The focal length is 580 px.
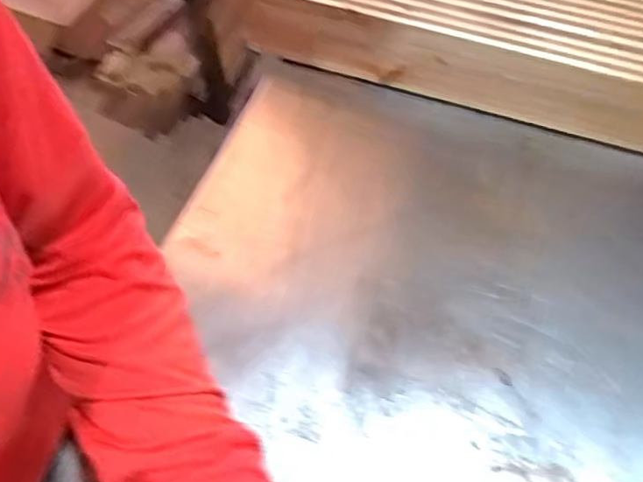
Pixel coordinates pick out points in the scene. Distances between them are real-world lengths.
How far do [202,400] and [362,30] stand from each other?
0.457 m

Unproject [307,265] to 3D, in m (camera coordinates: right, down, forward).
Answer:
(-0.013, 0.025, 0.593)

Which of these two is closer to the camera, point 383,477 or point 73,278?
point 73,278

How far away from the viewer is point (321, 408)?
0.510 meters

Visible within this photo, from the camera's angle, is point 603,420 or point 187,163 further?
point 187,163

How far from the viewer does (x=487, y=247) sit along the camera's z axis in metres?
0.580

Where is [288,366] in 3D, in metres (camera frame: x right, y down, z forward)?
(-0.029, 0.113, 0.529)

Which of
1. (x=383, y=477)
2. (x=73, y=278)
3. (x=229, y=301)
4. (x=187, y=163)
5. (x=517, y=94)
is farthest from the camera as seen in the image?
(x=187, y=163)

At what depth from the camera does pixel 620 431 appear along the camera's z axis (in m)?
0.492

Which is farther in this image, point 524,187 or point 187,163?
point 187,163

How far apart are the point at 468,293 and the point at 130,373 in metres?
0.325

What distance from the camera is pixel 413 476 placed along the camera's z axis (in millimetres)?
488

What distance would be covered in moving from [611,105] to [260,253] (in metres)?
0.404

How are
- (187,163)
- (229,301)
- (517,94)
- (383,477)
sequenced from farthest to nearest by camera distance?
(187,163) > (517,94) > (229,301) > (383,477)

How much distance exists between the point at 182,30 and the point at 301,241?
35.58 inches

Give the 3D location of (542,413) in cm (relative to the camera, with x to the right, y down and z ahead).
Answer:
(19.1, 14.9, 50.0)

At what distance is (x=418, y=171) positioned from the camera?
2.100ft

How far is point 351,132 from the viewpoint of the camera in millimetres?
683

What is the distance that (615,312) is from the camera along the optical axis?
547 mm

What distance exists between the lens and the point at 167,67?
136.7 centimetres

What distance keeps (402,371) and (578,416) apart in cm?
15.5

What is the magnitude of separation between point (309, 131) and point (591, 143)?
321mm

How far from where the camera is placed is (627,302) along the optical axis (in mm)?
551
